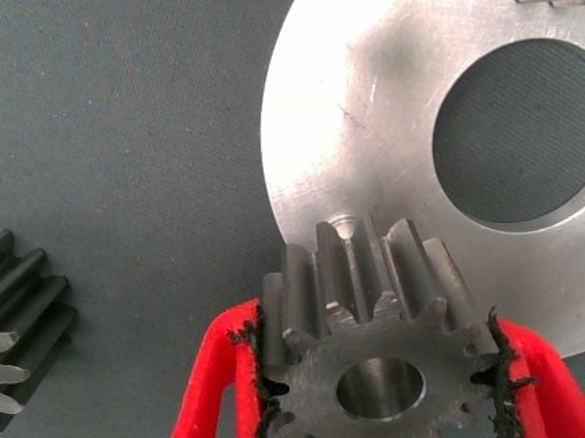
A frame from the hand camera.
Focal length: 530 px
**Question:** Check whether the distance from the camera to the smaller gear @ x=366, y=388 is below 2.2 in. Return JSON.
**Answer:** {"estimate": false}

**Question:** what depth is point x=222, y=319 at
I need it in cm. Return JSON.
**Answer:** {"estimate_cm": 9.0}

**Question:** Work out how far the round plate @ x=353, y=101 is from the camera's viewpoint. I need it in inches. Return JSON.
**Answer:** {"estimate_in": 5.2}

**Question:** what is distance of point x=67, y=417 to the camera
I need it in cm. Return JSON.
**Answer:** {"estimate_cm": 17.2}

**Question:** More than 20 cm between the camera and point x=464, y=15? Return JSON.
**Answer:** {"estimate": false}

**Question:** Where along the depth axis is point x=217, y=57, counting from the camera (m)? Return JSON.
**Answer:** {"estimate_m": 0.133}

